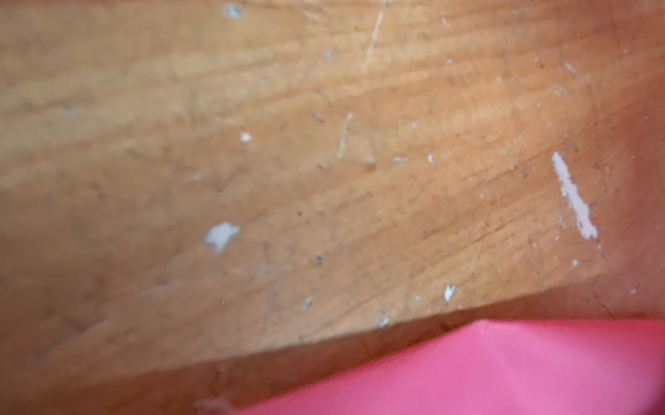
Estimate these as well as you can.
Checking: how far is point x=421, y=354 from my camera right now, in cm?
Approx. 8.9 cm
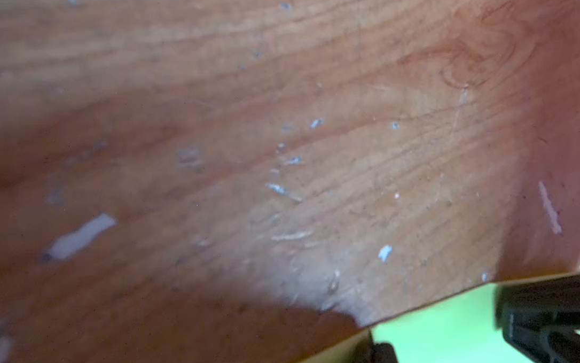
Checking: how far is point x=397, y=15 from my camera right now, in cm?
Approx. 10.0 cm
